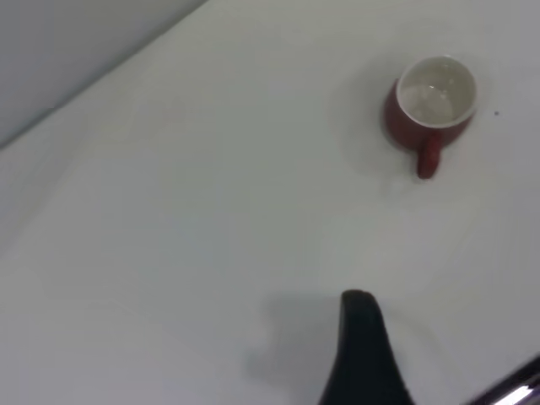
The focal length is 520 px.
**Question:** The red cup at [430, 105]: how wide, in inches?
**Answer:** I'd put it at 3.5 inches.

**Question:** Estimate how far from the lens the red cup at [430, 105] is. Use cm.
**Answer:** Somewhere near 60.8 centimeters.

